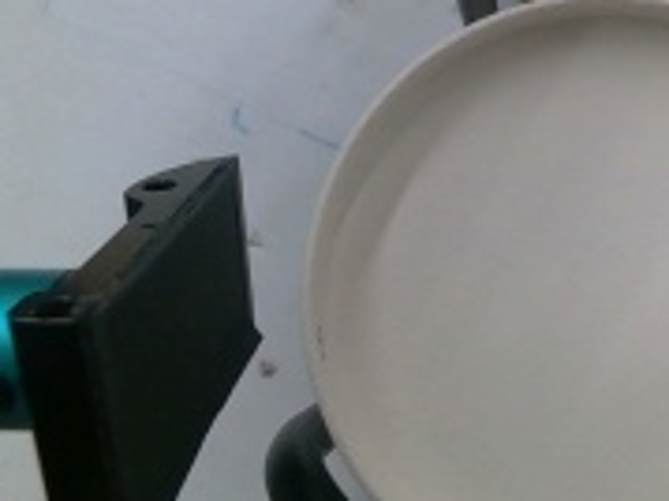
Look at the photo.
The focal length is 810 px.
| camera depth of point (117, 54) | 23.5 centimeters |
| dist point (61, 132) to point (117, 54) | 2.7 centimeters |
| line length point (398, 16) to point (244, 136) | 5.3 centimeters |
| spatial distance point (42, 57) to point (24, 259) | 5.6 centimeters |
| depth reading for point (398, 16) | 21.7 centimeters |
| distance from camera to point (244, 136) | 22.4 centimeters |
